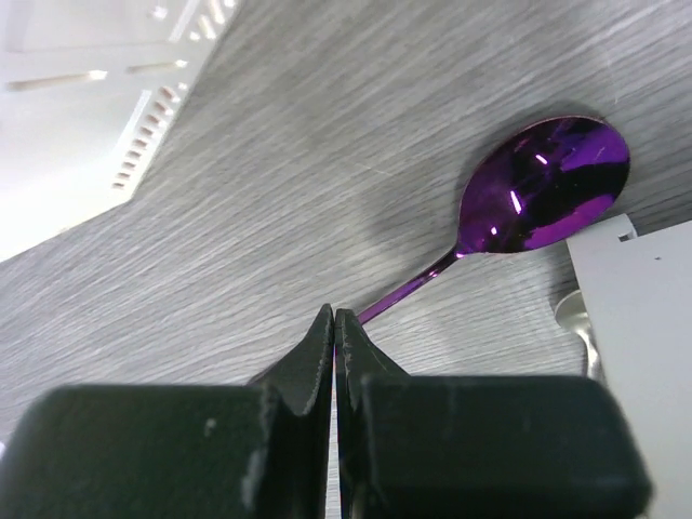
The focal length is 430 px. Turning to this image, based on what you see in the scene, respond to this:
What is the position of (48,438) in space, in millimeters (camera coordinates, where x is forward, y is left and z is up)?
(31, 22, -13)

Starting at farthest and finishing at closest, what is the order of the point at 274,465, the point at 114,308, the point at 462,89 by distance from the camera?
1. the point at 114,308
2. the point at 462,89
3. the point at 274,465

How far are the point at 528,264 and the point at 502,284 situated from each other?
1.3cm

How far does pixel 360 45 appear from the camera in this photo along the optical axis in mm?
137

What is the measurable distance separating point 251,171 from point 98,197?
2.47 inches

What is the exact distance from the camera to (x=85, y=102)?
0.117 meters

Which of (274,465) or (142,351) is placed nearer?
(274,465)

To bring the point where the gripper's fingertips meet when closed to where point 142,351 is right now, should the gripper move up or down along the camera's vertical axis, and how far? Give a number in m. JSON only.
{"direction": "down", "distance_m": 0.036}

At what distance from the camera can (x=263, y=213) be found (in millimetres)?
180

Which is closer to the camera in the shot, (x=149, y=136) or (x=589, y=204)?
(x=589, y=204)

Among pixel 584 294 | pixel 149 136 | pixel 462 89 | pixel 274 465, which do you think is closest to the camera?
pixel 274 465

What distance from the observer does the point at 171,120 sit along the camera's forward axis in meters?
0.168

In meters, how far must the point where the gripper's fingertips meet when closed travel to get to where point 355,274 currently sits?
0.034

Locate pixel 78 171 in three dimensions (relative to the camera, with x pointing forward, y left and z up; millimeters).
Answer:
(143, 91, 31)

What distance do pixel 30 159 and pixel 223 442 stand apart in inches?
4.90

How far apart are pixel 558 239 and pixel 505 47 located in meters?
0.062

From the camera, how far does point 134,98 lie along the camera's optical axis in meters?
0.135

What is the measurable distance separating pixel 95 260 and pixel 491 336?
20.4cm

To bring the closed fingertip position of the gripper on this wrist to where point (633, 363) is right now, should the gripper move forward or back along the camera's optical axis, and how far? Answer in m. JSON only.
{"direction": "back", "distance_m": 0.060}

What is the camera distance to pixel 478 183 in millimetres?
138

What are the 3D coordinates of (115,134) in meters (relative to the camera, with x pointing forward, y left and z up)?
(0.143, 0.079, 0.043)

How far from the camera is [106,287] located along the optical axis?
0.235m

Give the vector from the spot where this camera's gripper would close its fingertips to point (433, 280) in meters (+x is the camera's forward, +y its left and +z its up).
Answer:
(0.021, -0.038, 0.011)

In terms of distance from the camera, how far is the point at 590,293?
111 millimetres

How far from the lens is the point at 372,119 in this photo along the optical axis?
5.79 inches

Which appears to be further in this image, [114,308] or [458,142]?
[114,308]

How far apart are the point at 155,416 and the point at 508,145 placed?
0.127 meters
